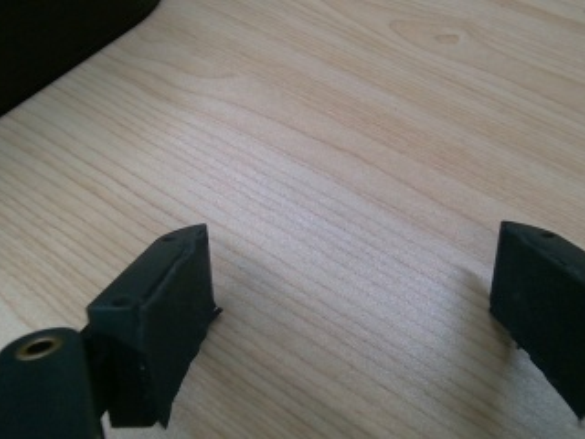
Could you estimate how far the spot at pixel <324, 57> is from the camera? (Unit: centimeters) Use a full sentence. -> Looking through the camera, the spot at pixel <324, 57> is about 15 cm away.
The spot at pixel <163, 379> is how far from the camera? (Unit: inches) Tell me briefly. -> The spot at pixel <163, 379> sits 3 in from the camera.
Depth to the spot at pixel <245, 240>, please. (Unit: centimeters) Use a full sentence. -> In camera coordinates, the spot at pixel <245, 240> has a depth of 11 cm.
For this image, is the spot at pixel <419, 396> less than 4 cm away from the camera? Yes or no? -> No.
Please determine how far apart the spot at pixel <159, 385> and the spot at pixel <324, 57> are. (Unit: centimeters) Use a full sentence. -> The distance separating the spot at pixel <159, 385> and the spot at pixel <324, 57> is roughly 13 cm.
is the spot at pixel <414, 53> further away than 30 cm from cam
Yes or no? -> No.
